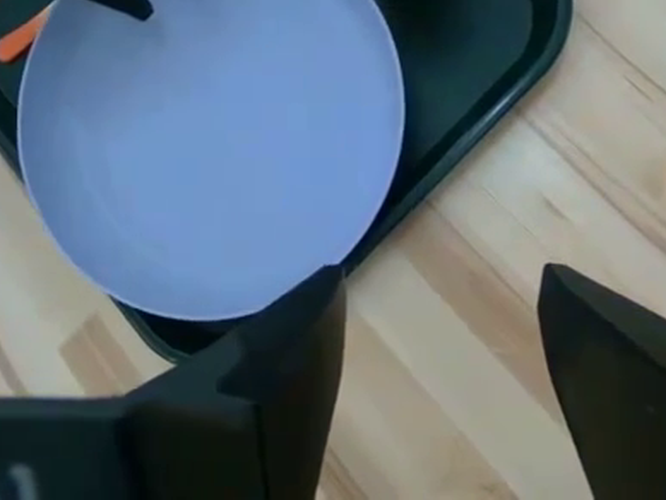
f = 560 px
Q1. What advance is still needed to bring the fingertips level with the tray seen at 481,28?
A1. 29 cm.

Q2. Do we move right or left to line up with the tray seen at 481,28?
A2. Right.

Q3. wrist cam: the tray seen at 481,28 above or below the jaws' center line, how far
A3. 3 cm up.

